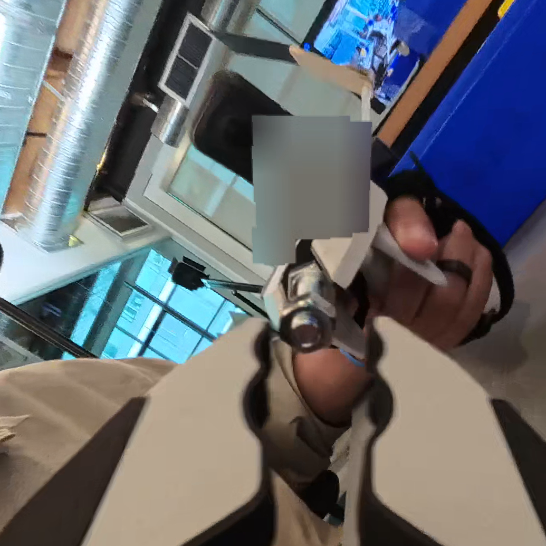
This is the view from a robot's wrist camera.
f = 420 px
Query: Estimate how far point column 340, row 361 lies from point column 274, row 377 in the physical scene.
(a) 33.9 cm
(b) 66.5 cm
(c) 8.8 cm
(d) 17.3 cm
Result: c
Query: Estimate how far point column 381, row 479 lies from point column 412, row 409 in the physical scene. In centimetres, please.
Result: 2.1 cm
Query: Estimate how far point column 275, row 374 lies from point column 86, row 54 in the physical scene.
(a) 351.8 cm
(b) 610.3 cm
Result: a
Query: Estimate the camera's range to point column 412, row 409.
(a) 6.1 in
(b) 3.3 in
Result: b
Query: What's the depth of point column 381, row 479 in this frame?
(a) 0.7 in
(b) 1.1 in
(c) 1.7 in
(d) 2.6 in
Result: d
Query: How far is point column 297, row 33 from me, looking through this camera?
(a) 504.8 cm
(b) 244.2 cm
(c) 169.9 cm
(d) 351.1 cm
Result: a
